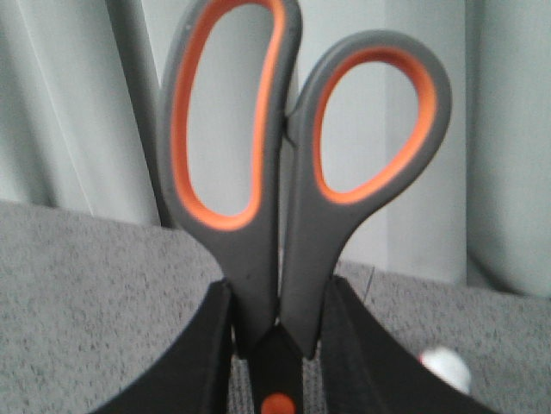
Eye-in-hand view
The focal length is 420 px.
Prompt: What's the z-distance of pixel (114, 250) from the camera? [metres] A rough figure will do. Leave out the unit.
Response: 0.39

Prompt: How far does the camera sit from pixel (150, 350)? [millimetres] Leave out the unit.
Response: 281

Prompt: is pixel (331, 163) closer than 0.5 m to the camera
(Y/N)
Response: Y

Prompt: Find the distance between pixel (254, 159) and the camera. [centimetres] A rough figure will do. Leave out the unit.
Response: 11

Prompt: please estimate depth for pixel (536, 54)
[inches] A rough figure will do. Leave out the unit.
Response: 11

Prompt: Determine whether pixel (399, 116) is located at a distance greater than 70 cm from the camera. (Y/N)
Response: N

